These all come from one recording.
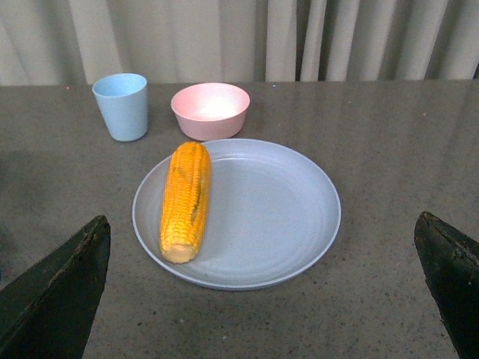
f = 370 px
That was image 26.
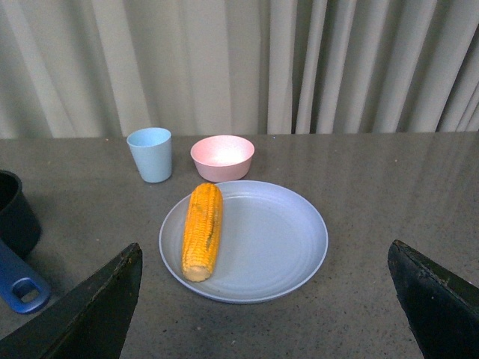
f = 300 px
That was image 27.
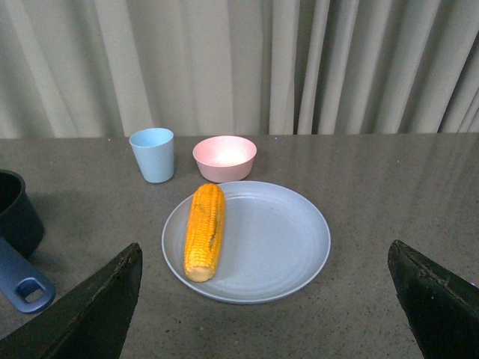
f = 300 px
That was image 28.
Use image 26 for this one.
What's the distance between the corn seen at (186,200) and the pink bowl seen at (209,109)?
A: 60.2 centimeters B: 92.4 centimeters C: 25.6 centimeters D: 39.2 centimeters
C
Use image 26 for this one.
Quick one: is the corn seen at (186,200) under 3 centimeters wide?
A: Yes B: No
B
